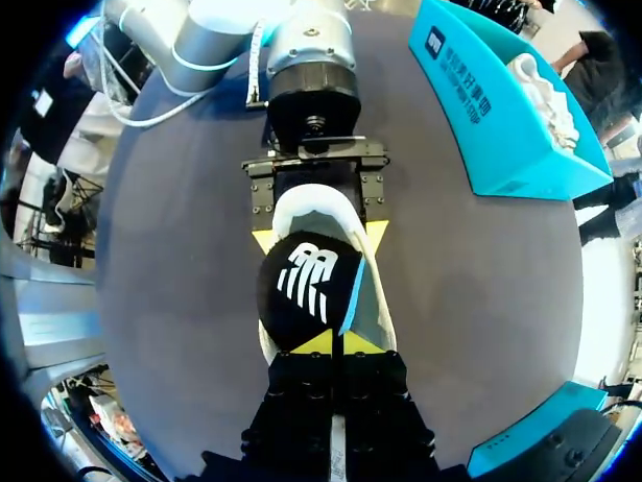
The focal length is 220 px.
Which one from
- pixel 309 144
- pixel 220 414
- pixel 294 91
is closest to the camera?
pixel 294 91

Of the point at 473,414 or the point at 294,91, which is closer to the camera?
the point at 294,91

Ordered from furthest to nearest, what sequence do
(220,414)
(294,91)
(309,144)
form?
(220,414)
(309,144)
(294,91)

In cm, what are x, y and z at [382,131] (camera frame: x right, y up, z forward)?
(7.7, 14.2, 25.2)

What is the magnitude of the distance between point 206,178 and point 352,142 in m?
0.19

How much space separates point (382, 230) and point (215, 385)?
0.875 ft

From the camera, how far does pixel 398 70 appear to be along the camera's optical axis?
0.906 ft

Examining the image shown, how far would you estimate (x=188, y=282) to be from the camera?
0.23 meters

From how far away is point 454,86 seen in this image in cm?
21.0

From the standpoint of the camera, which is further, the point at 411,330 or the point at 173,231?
the point at 173,231

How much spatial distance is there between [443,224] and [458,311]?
0.344 feet

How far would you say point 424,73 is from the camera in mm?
274

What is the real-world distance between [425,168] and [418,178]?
20mm

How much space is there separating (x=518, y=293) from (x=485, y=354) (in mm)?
97

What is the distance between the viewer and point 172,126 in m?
0.28

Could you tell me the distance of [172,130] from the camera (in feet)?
0.90

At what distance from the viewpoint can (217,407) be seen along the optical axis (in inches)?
7.92

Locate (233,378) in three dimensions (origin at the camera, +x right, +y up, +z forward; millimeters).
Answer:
(-108, -160, 209)

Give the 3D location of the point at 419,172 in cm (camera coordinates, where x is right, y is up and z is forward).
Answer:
(11.8, 8.5, 24.1)

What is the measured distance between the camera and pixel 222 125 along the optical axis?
267mm

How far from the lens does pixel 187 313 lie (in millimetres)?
224

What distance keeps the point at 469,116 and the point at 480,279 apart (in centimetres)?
21.2

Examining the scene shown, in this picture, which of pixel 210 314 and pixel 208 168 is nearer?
pixel 210 314
